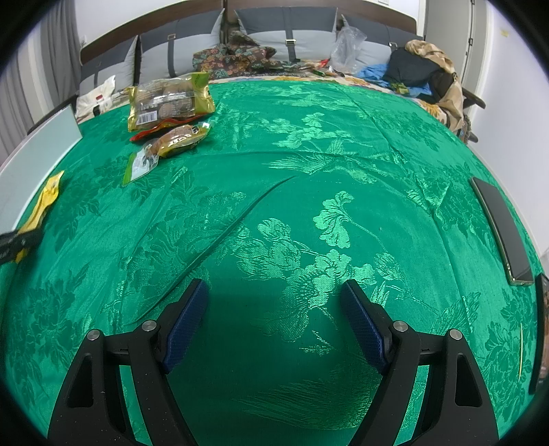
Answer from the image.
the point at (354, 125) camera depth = 25.9 centimeters
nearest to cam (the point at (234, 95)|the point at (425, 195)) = the point at (425, 195)
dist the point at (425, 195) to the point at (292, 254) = 15.5 centimeters
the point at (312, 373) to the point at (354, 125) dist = 29.2 centimeters
